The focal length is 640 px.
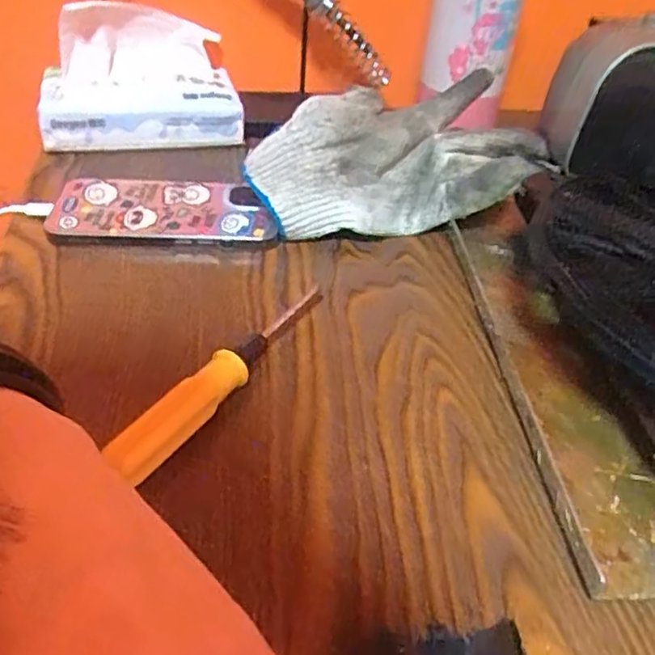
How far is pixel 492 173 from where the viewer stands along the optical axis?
1.238 ft

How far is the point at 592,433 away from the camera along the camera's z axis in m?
0.291

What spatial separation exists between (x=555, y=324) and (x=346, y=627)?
199 mm

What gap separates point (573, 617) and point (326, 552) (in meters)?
0.094

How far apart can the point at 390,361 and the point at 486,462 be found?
7.3 cm

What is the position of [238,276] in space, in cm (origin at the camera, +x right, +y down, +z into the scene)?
(-5.5, -3.2, 39.6)

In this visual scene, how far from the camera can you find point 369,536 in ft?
0.841

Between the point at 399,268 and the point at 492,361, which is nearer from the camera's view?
the point at 492,361

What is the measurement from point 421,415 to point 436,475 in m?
0.033

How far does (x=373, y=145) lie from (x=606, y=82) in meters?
0.155

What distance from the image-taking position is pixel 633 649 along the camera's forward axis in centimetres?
22.7

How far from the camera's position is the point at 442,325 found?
35.2 cm

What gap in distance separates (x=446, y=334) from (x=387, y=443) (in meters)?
0.084

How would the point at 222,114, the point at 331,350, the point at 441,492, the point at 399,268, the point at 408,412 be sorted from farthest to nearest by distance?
the point at 222,114
the point at 399,268
the point at 331,350
the point at 408,412
the point at 441,492

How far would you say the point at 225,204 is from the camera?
426 mm

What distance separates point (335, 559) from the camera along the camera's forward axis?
250 millimetres

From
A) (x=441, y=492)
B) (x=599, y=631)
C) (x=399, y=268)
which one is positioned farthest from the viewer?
(x=399, y=268)

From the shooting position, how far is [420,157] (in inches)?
16.00

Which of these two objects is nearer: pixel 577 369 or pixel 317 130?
pixel 577 369

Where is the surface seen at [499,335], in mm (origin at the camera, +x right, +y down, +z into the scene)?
(91, 5, 339)

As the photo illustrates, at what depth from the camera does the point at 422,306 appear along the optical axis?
36.5 centimetres

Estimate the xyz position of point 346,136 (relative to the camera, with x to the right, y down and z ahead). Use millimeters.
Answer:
(12, -118, 395)

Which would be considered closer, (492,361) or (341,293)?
(492,361)
